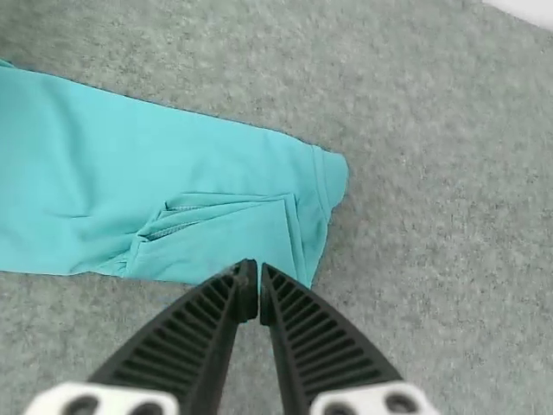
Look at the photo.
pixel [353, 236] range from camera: 34.8 centimeters.
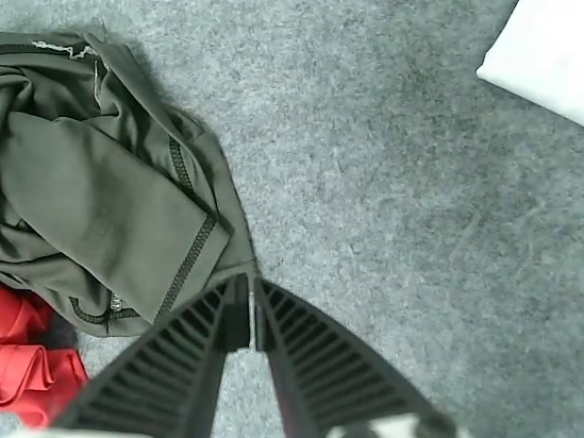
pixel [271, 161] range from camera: 28.3 centimeters.
